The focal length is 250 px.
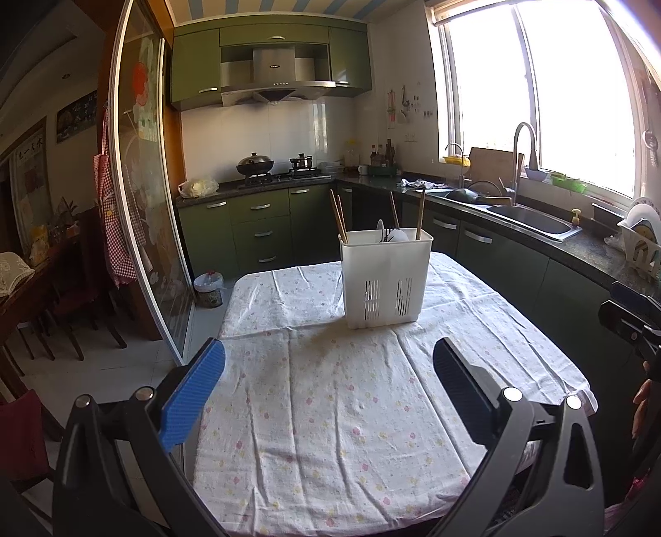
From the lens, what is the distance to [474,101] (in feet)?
3.952

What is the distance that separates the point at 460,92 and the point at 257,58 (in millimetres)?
1625

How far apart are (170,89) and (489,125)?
2.325 metres

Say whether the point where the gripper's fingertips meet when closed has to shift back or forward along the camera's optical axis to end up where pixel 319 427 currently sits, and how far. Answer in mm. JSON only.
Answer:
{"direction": "forward", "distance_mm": 134}

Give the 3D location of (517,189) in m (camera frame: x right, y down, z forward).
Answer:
(0.930, -0.399, 0.953)

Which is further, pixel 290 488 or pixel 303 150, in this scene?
pixel 303 150

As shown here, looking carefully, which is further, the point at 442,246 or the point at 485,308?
the point at 442,246

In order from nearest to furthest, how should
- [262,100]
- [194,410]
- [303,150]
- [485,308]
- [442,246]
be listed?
[194,410]
[485,308]
[442,246]
[262,100]
[303,150]

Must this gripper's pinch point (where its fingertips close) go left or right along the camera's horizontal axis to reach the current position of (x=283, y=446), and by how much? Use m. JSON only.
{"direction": "left", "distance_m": 0.051}

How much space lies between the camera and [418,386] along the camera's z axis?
30.8cm

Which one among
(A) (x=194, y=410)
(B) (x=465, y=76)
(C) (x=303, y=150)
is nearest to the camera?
(A) (x=194, y=410)

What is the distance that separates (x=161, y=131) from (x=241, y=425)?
1848mm

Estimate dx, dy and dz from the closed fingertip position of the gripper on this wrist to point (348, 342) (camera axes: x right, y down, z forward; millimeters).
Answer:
(32, 82, 270)

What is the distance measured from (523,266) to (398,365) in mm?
617

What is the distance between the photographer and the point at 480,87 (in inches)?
43.46

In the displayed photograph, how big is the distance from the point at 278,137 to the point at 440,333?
2321 mm

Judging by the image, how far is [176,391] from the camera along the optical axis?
6.9cm

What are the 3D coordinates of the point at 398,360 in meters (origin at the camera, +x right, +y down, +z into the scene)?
(0.105, 0.135, 0.357)

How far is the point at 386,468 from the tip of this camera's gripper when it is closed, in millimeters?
204

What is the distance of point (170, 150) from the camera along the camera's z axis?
61.37 inches

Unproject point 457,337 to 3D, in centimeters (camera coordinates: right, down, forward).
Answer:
(22.2, 11.5, 38.6)

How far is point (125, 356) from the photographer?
1234 millimetres

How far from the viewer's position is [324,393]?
313mm

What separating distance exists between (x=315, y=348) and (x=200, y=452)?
238 mm

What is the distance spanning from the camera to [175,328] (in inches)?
48.92

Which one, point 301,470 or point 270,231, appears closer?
point 301,470

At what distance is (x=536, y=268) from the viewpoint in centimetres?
58.9
